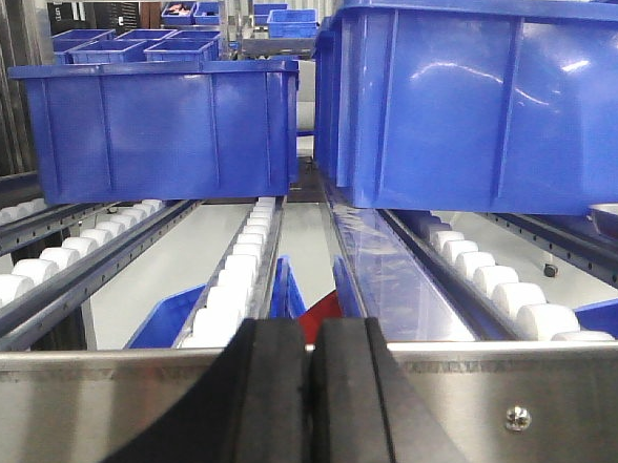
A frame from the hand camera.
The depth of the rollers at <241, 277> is 13 in.
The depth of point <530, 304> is 11 in.
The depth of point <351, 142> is 18 in.
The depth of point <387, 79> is 17 in.
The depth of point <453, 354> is 6 in.
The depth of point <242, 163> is 26 in.
